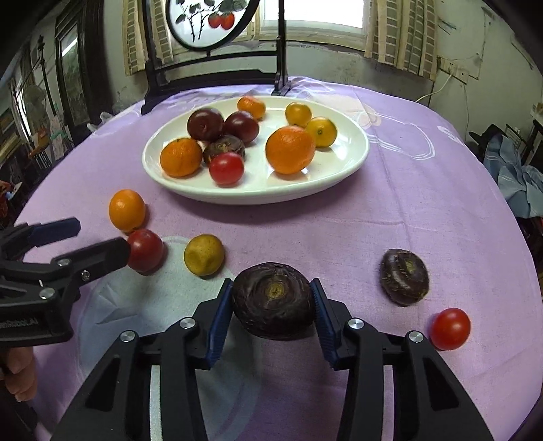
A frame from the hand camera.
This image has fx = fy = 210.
Prompt: How far does the camera sit from the spot at 392,270?
Response: The camera sees the spot at 392,270 at a depth of 0.118 meters.

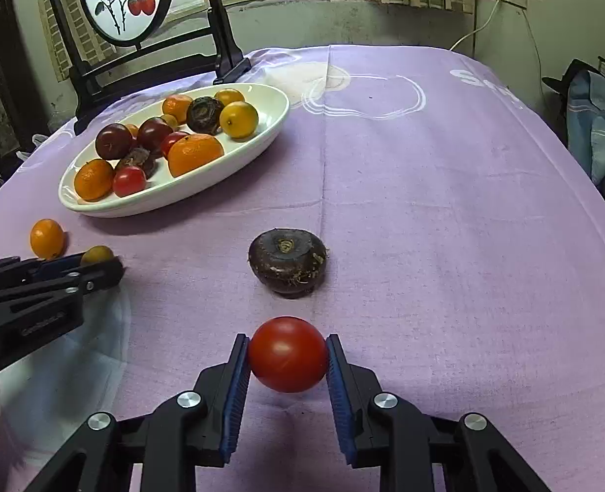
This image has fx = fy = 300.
Prompt: How far does the camera sit from the spot at 200,111?
Response: The camera sees the spot at 200,111 at a depth of 0.286 meters.

